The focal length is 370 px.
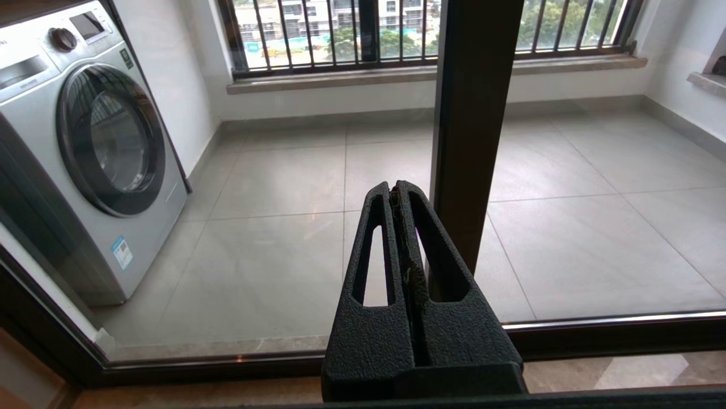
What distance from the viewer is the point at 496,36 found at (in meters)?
0.393

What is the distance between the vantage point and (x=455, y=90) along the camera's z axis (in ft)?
1.418

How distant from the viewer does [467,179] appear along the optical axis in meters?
0.509

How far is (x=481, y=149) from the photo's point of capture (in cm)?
47.8

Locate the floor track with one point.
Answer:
(612,329)

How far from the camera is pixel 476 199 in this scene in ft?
1.740

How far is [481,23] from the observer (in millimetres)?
383

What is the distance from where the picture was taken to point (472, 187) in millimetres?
518

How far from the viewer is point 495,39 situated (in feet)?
1.295
